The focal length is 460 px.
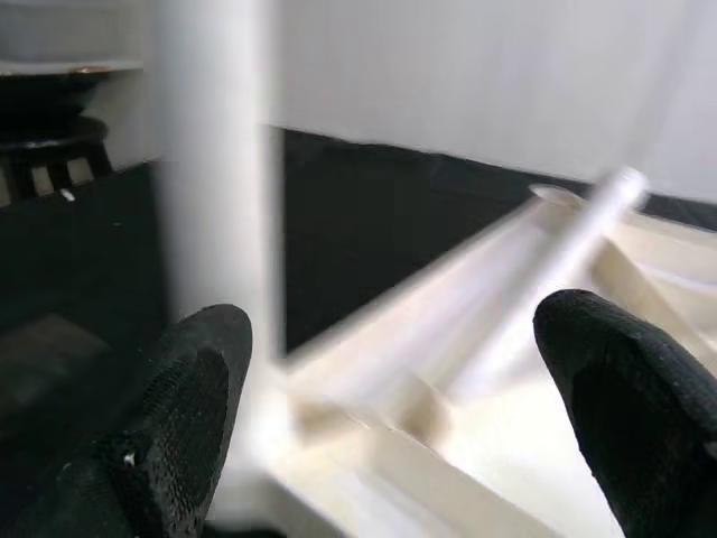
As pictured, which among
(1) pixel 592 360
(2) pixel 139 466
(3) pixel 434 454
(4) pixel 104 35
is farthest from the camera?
(4) pixel 104 35

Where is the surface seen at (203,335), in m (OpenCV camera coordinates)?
(-0.027, 0.013, 0.079)

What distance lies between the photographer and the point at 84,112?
89.8cm

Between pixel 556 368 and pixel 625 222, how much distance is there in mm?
379

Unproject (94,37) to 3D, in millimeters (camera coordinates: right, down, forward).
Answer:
(-480, -411, 822)

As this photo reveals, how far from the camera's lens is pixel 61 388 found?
25.2cm

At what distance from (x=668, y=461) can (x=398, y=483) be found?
0.124 metres

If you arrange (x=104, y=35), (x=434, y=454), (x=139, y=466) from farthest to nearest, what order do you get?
(x=104, y=35) > (x=434, y=454) > (x=139, y=466)

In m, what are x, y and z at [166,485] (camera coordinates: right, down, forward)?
(-0.027, 0.031, 0.063)

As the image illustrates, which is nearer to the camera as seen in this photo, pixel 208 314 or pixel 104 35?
pixel 208 314

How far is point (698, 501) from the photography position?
6.0 cm

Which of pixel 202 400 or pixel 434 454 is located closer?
pixel 202 400

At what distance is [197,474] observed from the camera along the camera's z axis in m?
0.073

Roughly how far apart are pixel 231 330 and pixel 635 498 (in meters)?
0.074

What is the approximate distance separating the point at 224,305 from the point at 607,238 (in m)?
0.369

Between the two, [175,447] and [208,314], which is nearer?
[175,447]

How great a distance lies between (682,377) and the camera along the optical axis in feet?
0.213

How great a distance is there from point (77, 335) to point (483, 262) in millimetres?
295

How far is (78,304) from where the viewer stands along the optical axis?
1.047 feet

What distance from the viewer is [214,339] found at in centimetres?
8.1

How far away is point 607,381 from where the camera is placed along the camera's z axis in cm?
7.5

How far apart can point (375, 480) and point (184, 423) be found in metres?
0.122

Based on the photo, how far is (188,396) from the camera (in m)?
0.069
